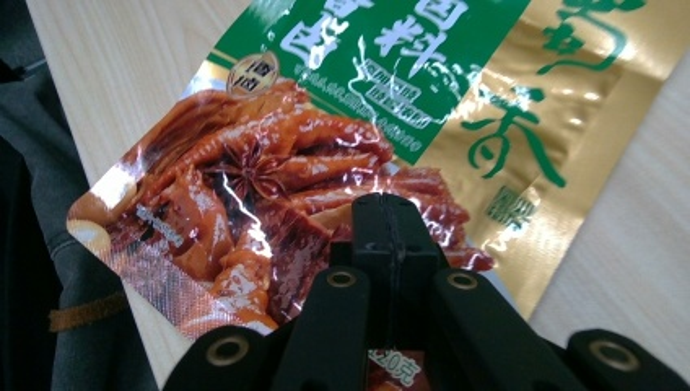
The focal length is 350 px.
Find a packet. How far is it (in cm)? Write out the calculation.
Pixel: (462, 105)
Edge pixels: (111, 168), (611, 168)
Size in the image = 611 - 111 = 500 px
Actual size ≈ 19.2 cm
Distance from the camera = focal length · actual size / size in the image = 350 · 19.2 / 500 = 13.4 cm
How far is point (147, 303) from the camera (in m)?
0.133
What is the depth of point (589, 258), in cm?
12.0
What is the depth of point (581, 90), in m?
0.137
